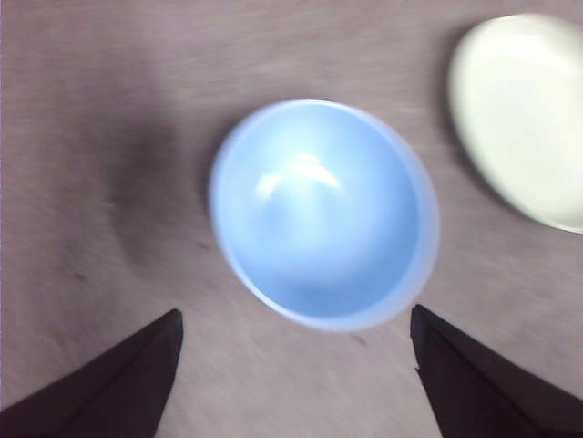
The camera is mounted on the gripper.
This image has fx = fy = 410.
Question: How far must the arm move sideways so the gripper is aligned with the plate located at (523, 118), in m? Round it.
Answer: Right by 0.20 m

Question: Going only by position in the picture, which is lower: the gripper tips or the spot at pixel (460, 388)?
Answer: The spot at pixel (460, 388)

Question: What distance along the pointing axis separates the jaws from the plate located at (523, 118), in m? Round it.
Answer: 0.27 m

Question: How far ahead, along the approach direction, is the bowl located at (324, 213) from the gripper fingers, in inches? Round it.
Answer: 7 in

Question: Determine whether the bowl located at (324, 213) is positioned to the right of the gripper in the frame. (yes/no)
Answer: Yes

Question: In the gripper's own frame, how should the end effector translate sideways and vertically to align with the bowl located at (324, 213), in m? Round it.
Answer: Right by 0.02 m, down by 0.03 m

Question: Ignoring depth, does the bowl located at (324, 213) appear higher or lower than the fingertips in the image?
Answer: Higher

